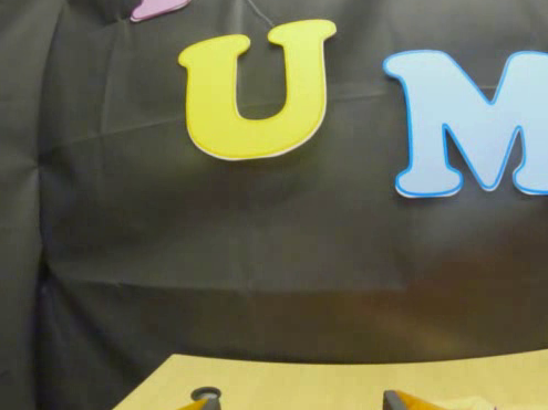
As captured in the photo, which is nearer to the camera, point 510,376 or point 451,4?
point 510,376

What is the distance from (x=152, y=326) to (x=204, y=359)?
0.172 meters

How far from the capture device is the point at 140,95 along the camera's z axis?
32.68 inches

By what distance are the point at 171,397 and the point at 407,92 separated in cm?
79.8

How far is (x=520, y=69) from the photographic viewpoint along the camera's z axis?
55.7 cm

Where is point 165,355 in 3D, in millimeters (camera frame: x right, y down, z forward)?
(-277, 413, 774)

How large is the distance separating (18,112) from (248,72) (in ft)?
2.434

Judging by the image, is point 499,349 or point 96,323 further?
point 96,323

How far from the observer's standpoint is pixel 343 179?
674 millimetres

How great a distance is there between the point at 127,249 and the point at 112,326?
0.830 feet

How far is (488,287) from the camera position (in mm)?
567

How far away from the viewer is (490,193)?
1.891ft

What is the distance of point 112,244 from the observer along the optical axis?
0.811 m

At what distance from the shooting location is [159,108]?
808mm

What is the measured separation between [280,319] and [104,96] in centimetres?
80.0

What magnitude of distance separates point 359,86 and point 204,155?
0.365m

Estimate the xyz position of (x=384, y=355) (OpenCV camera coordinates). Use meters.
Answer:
(0.224, 0.345, 0.634)

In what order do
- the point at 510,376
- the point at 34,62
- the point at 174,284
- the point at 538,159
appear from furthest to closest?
1. the point at 34,62
2. the point at 174,284
3. the point at 538,159
4. the point at 510,376

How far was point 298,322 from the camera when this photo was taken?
681mm

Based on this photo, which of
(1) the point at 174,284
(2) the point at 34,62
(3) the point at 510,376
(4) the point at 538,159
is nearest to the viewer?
(3) the point at 510,376

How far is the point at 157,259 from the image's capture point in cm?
77.1

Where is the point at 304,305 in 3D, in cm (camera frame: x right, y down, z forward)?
(6.1, 22.7, 67.6)
